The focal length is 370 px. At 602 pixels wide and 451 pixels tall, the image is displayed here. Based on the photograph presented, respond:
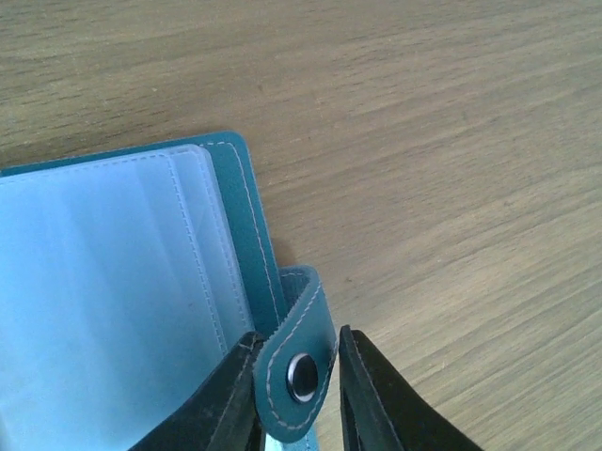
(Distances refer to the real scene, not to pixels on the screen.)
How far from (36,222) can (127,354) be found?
39 millimetres

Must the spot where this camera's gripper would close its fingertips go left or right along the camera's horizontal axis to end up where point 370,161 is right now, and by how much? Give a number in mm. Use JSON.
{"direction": "right", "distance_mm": 21}

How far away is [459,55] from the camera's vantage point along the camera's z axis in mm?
128

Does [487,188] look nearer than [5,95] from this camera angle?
No

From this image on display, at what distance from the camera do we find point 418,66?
0.403ft

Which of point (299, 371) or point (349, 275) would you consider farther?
point (349, 275)

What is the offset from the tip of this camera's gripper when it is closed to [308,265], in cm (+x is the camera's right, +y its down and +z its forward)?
(0.1, -2.2, 1.1)

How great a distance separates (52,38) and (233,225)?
65 mm

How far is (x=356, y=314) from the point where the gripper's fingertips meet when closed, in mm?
31

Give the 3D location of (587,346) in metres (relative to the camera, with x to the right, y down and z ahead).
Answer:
(0.122, 0.051, 0.156)

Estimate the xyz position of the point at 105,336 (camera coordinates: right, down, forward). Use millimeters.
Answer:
(-49, 28, 92)

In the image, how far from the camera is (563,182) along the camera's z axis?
5.76 inches

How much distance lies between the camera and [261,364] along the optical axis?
73 millimetres

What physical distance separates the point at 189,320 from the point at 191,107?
5.8 cm

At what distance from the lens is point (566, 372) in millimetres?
153

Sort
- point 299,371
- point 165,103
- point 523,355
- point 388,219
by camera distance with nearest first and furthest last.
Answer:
point 299,371 < point 165,103 < point 388,219 < point 523,355

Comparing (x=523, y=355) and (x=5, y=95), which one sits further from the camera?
(x=523, y=355)

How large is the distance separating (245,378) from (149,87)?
0.08 m

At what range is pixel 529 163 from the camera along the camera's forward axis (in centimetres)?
14.0

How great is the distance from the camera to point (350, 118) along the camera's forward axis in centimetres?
11.6

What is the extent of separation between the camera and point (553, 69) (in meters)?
0.14

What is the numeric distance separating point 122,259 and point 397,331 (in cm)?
8.9

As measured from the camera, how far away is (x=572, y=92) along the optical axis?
0.14 m

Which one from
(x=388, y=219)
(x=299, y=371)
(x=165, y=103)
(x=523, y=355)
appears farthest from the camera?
(x=523, y=355)

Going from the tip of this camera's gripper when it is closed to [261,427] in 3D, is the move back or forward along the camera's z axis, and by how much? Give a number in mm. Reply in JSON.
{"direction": "back", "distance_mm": 17}

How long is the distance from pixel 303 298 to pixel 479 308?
83 millimetres

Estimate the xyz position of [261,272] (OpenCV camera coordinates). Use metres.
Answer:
(-0.012, 0.013, 0.105)
